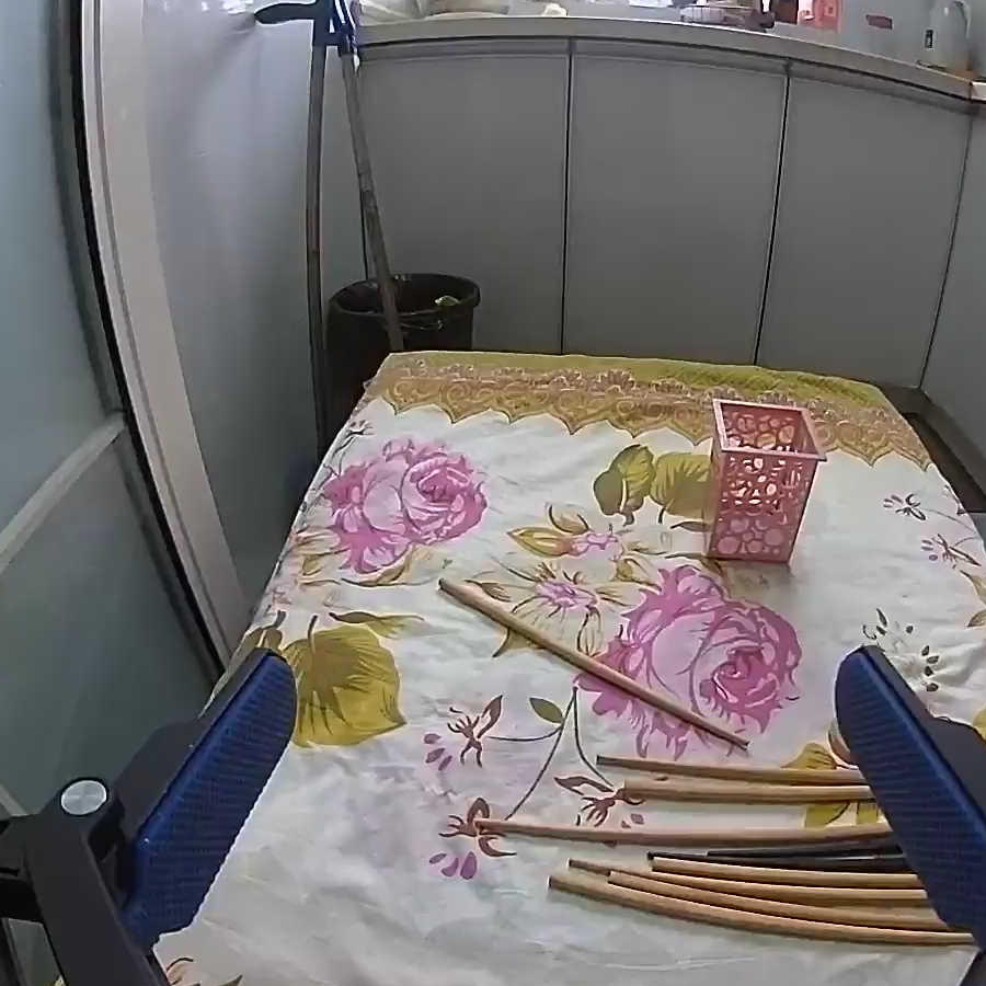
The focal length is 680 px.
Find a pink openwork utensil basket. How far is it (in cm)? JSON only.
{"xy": [767, 512], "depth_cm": 46.8}
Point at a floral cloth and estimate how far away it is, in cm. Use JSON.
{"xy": [390, 982], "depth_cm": 22.0}
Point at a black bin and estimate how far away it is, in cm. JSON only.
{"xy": [438, 305], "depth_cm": 106.4}
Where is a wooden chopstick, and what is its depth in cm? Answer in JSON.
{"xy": [469, 596], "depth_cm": 43.9}
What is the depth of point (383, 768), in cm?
32.1
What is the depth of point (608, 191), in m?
1.19
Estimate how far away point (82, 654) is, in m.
0.41
